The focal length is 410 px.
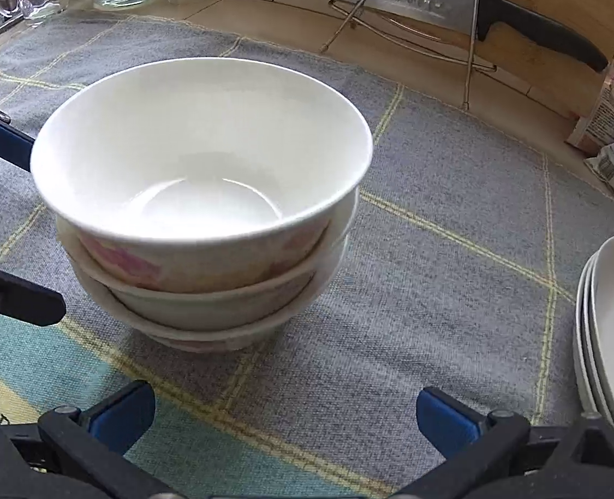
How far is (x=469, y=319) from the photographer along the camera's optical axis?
0.203 metres

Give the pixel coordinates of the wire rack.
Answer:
[431, 5]

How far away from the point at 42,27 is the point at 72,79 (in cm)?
17.8

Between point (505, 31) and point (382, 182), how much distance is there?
0.201 m

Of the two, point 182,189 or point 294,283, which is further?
point 182,189

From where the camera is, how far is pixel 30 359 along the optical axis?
151 millimetres

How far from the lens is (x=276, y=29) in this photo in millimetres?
378

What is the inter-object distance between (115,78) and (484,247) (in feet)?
0.722

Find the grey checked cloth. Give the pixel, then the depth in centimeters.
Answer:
(437, 224), 24.1 centimeters

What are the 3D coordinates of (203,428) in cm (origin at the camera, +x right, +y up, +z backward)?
(-4.2, -7.2, -15.0)

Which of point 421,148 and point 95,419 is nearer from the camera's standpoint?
point 95,419

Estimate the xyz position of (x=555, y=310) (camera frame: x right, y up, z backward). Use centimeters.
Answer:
(15.6, -3.4, -21.8)

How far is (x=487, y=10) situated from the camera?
280mm

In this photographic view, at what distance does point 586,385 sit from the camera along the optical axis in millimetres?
159

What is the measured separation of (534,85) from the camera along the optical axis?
1.016 feet

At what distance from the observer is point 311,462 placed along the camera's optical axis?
14.8cm

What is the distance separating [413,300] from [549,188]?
0.193m

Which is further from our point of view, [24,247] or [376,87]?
[376,87]

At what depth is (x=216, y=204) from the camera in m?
0.160
